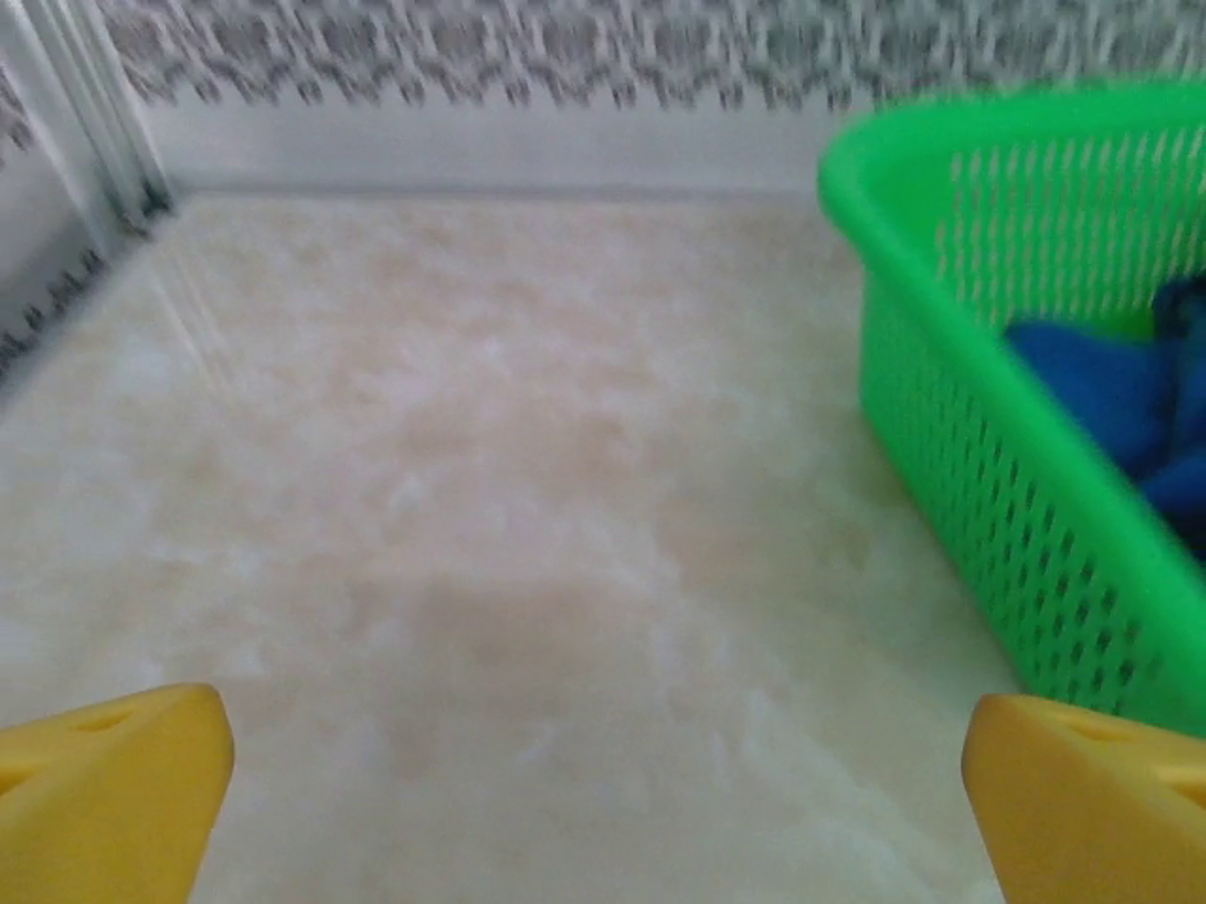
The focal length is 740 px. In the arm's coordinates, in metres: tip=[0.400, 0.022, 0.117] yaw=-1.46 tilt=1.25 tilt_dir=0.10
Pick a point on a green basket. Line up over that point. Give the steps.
Green basket: pixel (1052, 206)
Where the gripper would land: below the picture
Offset right in the picture ≈ 0.173 m
Offset up in the picture ≈ 0.222 m
Picture right, in the arm's axes = (cos(yaw), sin(yaw)) = (cos(-1.46), sin(-1.46)) = (0.111, -0.994)
Picture up, in the arm's axes = (-sin(yaw), cos(yaw)) = (0.994, 0.111)
Move = offset right × picture right + offset up × picture up = 0.173 × (0.111, -0.994) + 0.222 × (0.994, 0.111) = (0.240, -0.147) m
Target = tip + move = (0.400, 0.022) + (0.240, -0.147) = (0.640, -0.125) m
Distance to move = √(0.240² + (-0.147)²) = 0.281 m
Lined up to begin with (within 0.02 m)? 0.281 ≥ 0.02, so no
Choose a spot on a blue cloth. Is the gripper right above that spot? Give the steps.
Blue cloth: pixel (1137, 394)
Where the gripper would land: below the picture
Offset right in the picture ≈ 0.168 m
Offset up in the picture ≈ 0.133 m
Picture right, in the arm's axes = (cos(yaw), sin(yaw)) = (cos(-1.46), sin(-1.46)) = (0.111, -0.994)
Picture up, in the arm's axes = (-sin(yaw), cos(yaw)) = (0.994, 0.111)
Move = offset right × picture right + offset up × picture up = 0.168 × (0.111, -0.994) + 0.133 × (0.994, 0.111) = (0.151, -0.152) m
Target = tip + move = (0.400, 0.022) + (0.151, -0.152) = (0.551, -0.130) m
Distance to move = √(0.151² + (-0.152)²) = 0.214 m
Lined up (within 0.02 m)? 0.214 ≥ 0.02, so no
